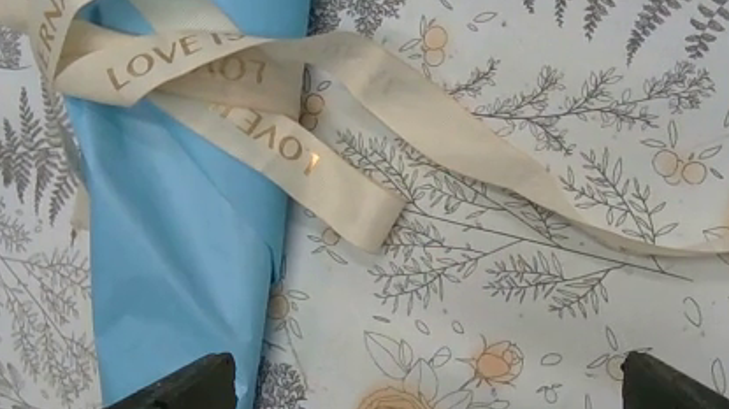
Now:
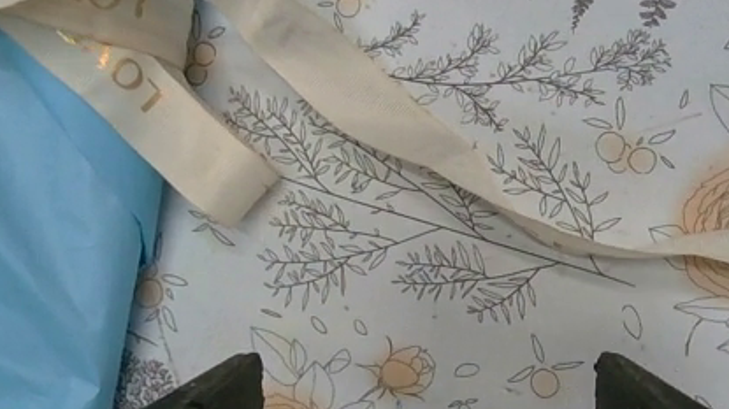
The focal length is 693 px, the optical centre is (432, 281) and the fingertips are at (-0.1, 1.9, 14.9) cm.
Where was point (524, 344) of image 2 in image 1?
[599, 336]
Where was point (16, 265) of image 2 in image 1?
[179, 290]
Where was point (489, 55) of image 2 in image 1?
[556, 91]
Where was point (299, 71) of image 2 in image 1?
[396, 114]
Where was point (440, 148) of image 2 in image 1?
[518, 172]
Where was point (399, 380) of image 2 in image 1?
[493, 370]
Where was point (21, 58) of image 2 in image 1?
[176, 124]
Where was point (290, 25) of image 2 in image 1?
[390, 78]
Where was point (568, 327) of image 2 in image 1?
[637, 319]
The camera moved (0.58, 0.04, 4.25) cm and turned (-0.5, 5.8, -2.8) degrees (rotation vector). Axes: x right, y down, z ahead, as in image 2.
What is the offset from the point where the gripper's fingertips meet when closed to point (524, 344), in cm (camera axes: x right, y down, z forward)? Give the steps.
Match in image 1: (599, 336)
Lens distortion: small, but the parallax is too slight for a reliable depth
Depth ≈ 22.2 cm
Right of the camera = (x - centre x) × depth / focal length = (524 - 432) × 22.2 / 693 = 2.9 cm
Down from the camera = (y - centre y) × depth / focal length = (344 - 281) × 22.2 / 693 = 2.0 cm
Offset = (right, down, depth) - fingertips = (2.9, 2.0, 22.2) - (-0.1, 1.9, 14.9) = (3.0, 0.1, 7.3) cm
Would closing now pinch that exact spot? no
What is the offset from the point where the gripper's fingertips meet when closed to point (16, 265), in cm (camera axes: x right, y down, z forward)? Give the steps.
Match in image 1: (179, 290)
Lens distortion: small
Without the rotation = (179, 290) rotated by (0.5, -5.8, 2.8) degrees = (96, 270)
Parallax in x = 96 - 16 = 80 px
Pixels from centre = 96 - 432 = -336 px
Depth = (focal length × move right - pixels from centre × move ahead) / parallax = (693 × 0.58 - (-336) × 4.25) / 80 = (401.94 - (-1428)) / 80 = 1829.94 / 80 = 22.9 cm
Right of the camera ≈ -13.9 cm
Down from the camera ≈ -0.5 cm
Offset = (right, down, depth) - fingertips = (-13.9, -0.5, 22.9) - (-0.1, 1.9, 14.9) = (-13.8, -2.4, 8.0) cm
Would closing now pinch that exact spot? no
